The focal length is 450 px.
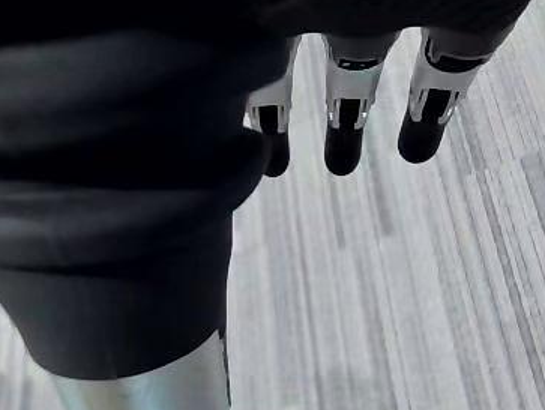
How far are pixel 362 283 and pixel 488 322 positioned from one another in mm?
177

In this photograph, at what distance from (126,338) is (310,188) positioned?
2.382 feet

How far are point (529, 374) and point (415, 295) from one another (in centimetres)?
16.6

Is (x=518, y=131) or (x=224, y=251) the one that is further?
(x=518, y=131)

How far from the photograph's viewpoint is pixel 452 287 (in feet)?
1.97

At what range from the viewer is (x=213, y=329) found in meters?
0.07

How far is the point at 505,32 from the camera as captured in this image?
9.8 centimetres

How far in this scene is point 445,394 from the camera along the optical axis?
54.9 cm

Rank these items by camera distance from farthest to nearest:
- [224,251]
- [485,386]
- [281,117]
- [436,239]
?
[436,239] → [485,386] → [281,117] → [224,251]

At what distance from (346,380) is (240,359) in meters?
0.18

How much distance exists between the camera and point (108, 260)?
0.05 meters

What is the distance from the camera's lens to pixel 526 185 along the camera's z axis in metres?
0.61

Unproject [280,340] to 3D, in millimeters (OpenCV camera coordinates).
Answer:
(12, 212, 695)

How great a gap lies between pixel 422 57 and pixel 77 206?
0.318 ft

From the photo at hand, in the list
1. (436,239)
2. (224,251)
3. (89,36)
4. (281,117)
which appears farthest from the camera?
(436,239)

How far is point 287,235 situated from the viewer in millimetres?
769

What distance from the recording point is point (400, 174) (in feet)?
2.32

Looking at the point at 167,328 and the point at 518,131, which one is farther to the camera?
the point at 518,131

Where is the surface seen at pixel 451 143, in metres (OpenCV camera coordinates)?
(0.262, -0.088, 0.689)

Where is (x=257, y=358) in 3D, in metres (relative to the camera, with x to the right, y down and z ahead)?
(-0.024, 0.243, 0.701)

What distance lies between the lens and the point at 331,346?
25.59 inches

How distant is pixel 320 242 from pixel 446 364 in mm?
264

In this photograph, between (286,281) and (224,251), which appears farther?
(286,281)
